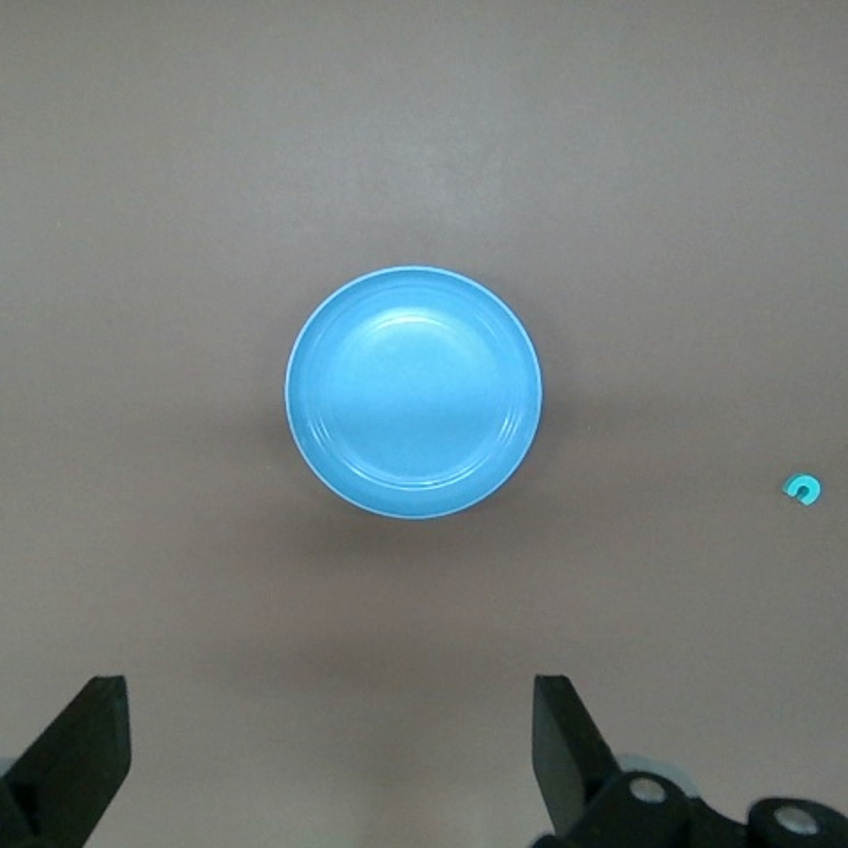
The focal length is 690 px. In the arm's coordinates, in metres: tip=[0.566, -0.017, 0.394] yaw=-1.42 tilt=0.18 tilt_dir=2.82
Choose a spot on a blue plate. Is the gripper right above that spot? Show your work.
Blue plate: pixel (412, 380)
Going straight down, the gripper lands at: (404, 387)
Offset right in the image ~ 0.006 m
Offset up in the image ~ 0.005 m
Image right, in the arm's axes = (cos(yaw), sin(yaw)) = (cos(-1.42), sin(-1.42)) = (0.150, -0.989)
Image up, in the arm's axes = (-sin(yaw), cos(yaw)) = (0.989, 0.150)
Move = offset right * image right + offset up * image up = 0.006 * (0.150, -0.989) + 0.005 * (0.989, 0.150) = (0.006, -0.005) m
Target = tip + move = (0.566, -0.017) + (0.006, -0.005) = (0.572, -0.022) m
Distance to move = sqrt(0.006**2 + (-0.005)**2) = 0.008 m
Lined up (within 0.02 m)? 0.008 < 0.02, so yes
